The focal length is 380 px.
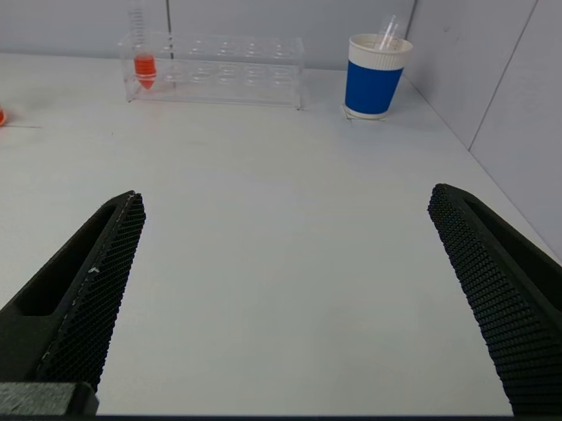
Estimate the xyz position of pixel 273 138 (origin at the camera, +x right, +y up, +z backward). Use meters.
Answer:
(-0.010, 0.084, -0.450)

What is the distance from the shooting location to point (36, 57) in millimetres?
616

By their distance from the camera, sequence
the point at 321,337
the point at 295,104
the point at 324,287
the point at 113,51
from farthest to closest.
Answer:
the point at 113,51 → the point at 295,104 → the point at 324,287 → the point at 321,337

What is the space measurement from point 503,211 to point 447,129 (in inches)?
6.72

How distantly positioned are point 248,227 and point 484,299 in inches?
9.41

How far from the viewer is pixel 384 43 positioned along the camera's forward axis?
50.2cm

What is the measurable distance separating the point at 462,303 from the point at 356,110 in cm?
30.8

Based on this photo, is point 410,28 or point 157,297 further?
point 410,28

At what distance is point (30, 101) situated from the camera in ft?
1.577

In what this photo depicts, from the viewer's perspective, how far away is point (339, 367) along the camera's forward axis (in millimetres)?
230

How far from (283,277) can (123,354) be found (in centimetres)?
12.0

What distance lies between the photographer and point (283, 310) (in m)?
0.260

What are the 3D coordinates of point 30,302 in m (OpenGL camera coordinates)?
(-0.054, -0.020, -0.078)

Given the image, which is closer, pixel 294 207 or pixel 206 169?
pixel 294 207

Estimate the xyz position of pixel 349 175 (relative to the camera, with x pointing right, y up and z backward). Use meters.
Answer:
(0.070, 0.037, -0.401)

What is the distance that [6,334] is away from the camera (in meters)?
0.069

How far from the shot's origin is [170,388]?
0.684ft

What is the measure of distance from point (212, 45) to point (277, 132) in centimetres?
28.5

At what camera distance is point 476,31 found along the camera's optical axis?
0.462 m

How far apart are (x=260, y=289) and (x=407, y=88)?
1.574ft

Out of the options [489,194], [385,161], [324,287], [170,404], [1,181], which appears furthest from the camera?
[385,161]

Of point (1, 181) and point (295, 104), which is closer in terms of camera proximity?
point (1, 181)

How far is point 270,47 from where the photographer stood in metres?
0.654
